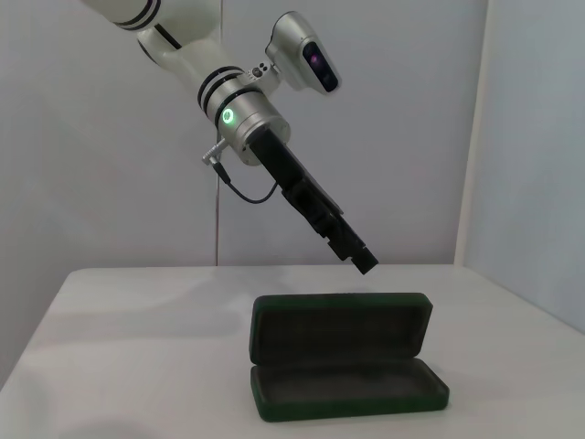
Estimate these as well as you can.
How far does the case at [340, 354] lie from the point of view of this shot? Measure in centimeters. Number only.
51.5
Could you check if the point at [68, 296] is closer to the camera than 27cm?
No
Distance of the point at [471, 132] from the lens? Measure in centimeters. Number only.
86.8
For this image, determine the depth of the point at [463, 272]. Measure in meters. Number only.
0.861
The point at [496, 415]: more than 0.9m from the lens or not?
No
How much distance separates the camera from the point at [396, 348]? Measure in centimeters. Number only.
53.0
